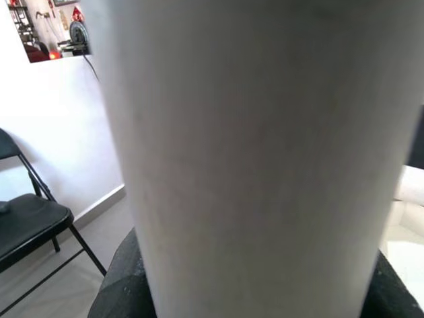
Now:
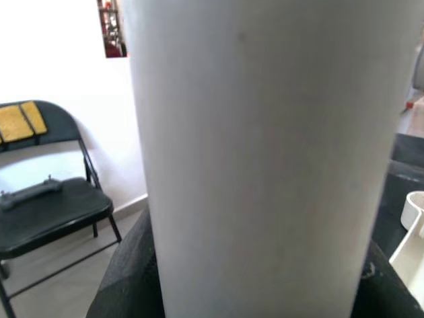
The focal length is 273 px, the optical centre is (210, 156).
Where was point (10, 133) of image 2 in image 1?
out of view
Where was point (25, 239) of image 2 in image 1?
out of view
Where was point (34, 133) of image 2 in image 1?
out of view
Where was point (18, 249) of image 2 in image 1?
out of view
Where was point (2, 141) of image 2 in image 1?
out of view
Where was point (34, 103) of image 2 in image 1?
out of view
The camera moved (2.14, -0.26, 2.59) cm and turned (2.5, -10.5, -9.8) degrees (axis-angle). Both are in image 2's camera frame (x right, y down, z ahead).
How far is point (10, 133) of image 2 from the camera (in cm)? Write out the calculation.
In image 1: out of view, so can't triangulate
Estimated depth ≈ 100.1 cm
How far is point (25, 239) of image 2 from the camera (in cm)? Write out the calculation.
In image 1: out of view, so can't triangulate
Estimated depth ≈ 86.4 cm
